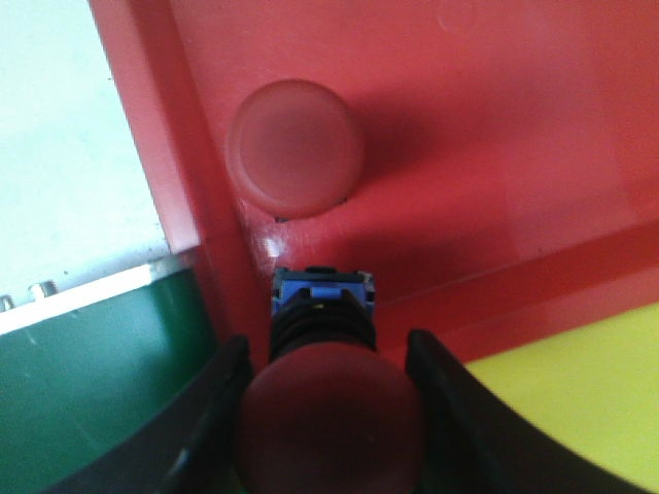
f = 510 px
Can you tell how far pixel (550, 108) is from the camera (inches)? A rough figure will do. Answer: Depth: 9 inches.
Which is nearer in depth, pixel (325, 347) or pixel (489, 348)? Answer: Pixel (325, 347) is in front.
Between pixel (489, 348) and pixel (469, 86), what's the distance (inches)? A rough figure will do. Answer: It comes to 4 inches.
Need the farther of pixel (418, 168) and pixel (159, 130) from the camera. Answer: That's pixel (418, 168).
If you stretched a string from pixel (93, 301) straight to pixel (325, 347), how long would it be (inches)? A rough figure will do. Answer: Looks like 3 inches.
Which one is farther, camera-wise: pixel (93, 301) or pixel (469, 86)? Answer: Pixel (469, 86) lies farther out.
